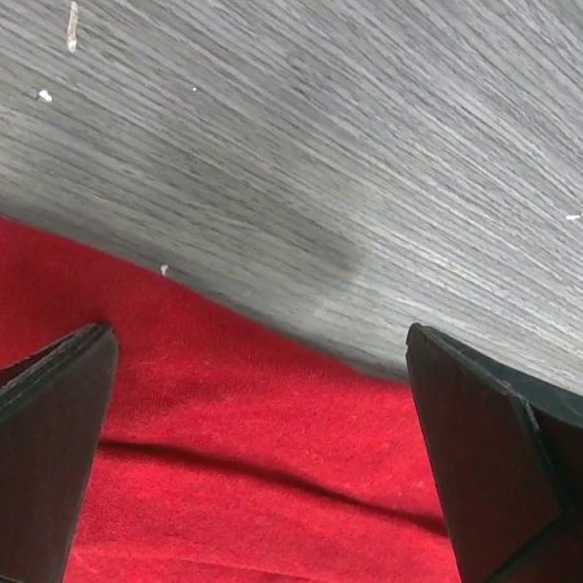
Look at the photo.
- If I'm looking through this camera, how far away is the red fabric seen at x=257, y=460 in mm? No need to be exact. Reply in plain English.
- The red fabric appears at a camera distance of 182 mm.
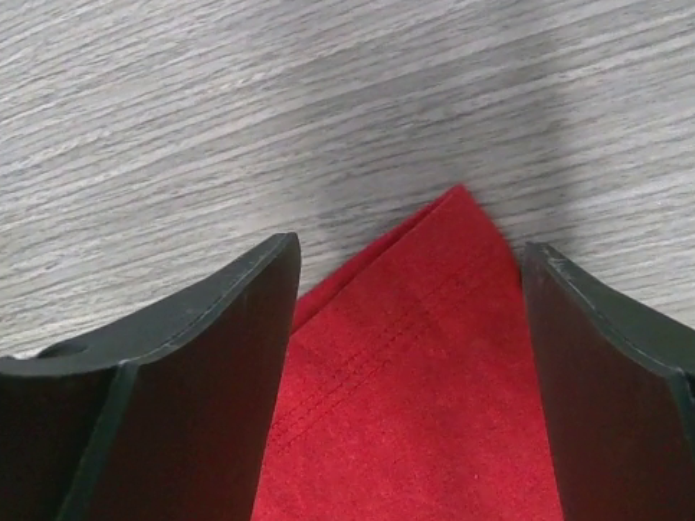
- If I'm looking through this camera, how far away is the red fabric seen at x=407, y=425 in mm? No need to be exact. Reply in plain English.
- The red fabric appears at a camera distance of 164 mm.
